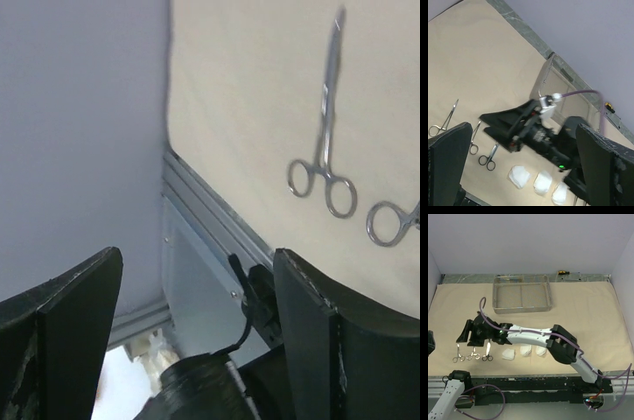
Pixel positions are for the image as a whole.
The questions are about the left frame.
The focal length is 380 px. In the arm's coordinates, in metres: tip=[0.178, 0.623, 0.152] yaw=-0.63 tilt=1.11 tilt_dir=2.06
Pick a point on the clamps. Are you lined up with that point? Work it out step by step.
Clamps: at (324, 131)
Going straight down, the gripper lands at: (411, 189)
Error right in the image ≈ -0.065 m
Error up in the image ≈ 0.017 m
Image right, in the arm's axes = (cos(yaw), sin(yaw)) = (cos(-0.63), sin(-0.63)) = (0.808, -0.589)
Image up, in the arm's axes = (-sin(yaw), cos(yaw)) = (0.589, 0.808)
Move = error right × image right + error up × image up = -0.065 × (0.808, -0.589) + 0.017 × (0.589, 0.808) = (-0.043, 0.052) m
Target = tip + move = (0.178, 0.623) + (-0.043, 0.052) = (0.135, 0.675) m
Length of the move = √((-0.043)² + 0.052²) = 0.067 m
Lined up (within 0.02 m)? 0.067 ≥ 0.02, so no
